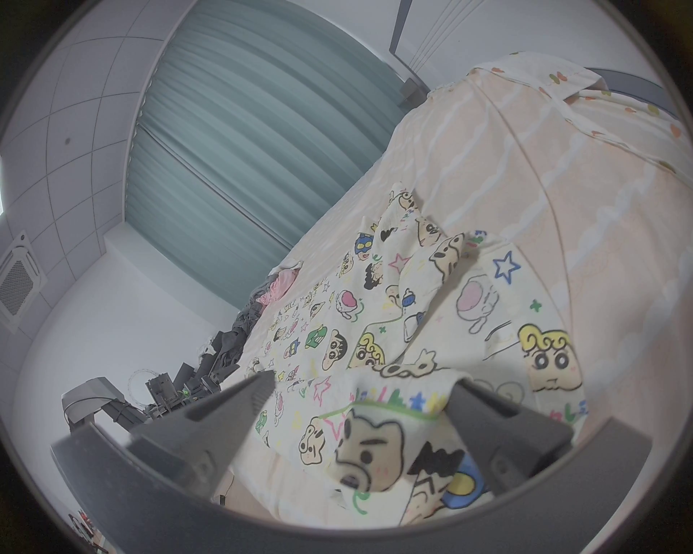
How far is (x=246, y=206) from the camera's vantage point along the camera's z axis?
1611 mm

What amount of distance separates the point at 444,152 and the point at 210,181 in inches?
80.64

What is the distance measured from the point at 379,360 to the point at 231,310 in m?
2.989

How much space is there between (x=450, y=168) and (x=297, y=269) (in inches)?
27.30

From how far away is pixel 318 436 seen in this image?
0.141 metres

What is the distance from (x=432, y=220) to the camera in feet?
0.780

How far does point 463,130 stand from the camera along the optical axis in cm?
20.8

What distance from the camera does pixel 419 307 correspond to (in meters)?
0.157

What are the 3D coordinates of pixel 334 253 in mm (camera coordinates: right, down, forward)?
(-35, -70, 529)

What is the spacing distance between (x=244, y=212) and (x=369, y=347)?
193.4cm

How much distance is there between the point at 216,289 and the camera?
2.396 meters

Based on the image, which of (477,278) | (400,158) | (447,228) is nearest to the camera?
(477,278)

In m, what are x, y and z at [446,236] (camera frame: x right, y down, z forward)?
(0.119, -0.049, 0.203)

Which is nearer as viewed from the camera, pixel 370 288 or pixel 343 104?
pixel 370 288

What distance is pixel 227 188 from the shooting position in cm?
149.9

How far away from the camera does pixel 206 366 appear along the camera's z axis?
6.297ft

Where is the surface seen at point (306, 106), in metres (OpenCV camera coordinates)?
(-0.298, -1.269, 1.072)

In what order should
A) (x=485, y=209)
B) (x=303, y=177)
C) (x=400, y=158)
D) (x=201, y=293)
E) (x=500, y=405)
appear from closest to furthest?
1. (x=500, y=405)
2. (x=485, y=209)
3. (x=400, y=158)
4. (x=303, y=177)
5. (x=201, y=293)

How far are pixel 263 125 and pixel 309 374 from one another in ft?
5.720

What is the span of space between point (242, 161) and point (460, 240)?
1.854 meters

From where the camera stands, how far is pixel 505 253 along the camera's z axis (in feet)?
0.397

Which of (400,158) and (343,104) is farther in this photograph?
(343,104)

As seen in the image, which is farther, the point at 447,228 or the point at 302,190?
the point at 302,190
